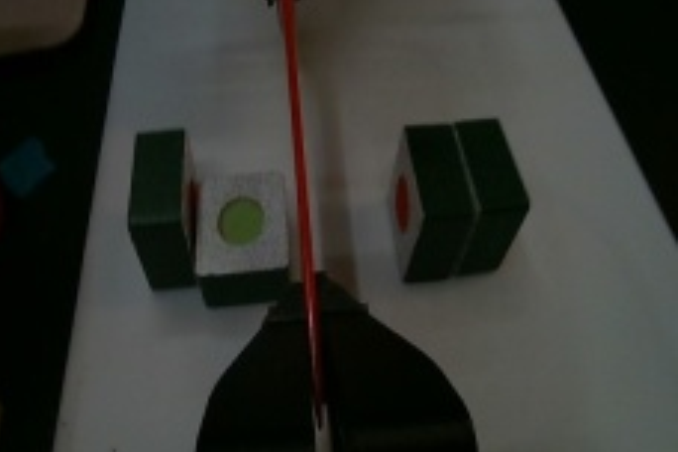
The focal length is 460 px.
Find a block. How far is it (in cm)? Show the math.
Position in the image: (242, 239)
Edges: (197, 239), (286, 239)
Span in pixels = 286 - 197 = 89 px
Real span ≈ 3.7 cm
Depth = focal length · real span / span in pixels = 460 · 3.7 / 89 = 19.1 cm
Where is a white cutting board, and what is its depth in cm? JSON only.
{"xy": [563, 358], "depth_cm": 19.6}
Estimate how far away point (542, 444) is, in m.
0.180
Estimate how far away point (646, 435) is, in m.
0.182
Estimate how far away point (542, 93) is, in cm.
26.8
